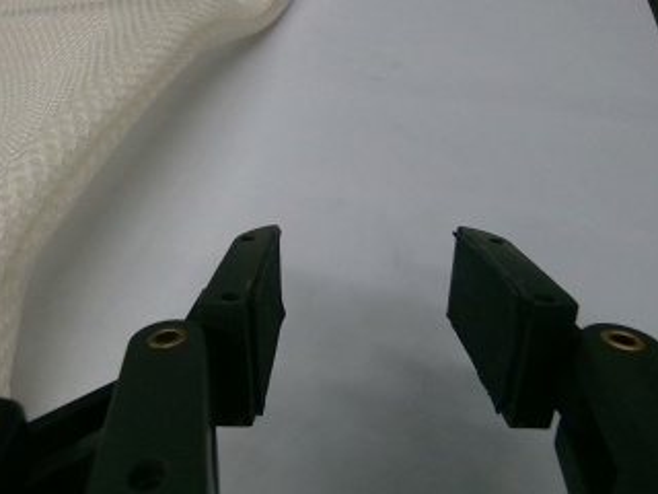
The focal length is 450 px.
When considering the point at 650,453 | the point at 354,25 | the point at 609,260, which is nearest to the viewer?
the point at 650,453

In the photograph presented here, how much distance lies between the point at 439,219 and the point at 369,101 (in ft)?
0.23

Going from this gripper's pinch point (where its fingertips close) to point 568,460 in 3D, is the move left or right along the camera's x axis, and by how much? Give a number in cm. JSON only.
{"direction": "right", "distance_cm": 2.8}

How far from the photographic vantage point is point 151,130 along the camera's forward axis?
18.8cm

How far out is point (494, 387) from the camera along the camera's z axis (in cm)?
8.0

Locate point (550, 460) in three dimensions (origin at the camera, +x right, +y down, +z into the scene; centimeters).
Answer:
(5.2, 5.0, 10.4)

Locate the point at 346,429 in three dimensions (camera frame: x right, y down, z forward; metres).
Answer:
(0.004, 0.045, 0.111)

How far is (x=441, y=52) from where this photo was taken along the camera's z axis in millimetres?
210

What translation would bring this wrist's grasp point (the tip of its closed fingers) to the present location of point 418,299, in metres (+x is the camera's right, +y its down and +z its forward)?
(0.018, 0.009, 0.019)

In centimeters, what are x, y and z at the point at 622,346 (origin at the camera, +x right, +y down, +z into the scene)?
(4.4, 1.5, 6.6)

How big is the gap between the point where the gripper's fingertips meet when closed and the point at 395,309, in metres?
0.02

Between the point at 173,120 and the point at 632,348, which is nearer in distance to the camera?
the point at 632,348

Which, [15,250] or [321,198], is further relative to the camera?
[321,198]

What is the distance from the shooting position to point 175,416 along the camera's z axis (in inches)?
2.12

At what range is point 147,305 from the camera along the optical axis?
0.14m

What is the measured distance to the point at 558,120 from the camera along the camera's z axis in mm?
176

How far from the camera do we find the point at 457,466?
4.10 inches

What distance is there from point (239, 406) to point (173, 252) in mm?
84

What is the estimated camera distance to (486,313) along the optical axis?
8.3cm

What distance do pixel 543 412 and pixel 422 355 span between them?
0.155 feet

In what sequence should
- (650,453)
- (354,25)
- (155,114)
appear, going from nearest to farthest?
1. (650,453)
2. (155,114)
3. (354,25)

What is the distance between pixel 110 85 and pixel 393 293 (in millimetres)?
119

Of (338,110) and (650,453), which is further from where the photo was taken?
(338,110)

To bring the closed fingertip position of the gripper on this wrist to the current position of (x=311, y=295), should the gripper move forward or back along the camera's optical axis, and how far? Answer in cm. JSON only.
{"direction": "forward", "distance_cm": 2.2}

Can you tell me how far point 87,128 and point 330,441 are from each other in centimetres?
11.6

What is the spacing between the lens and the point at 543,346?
7.1cm
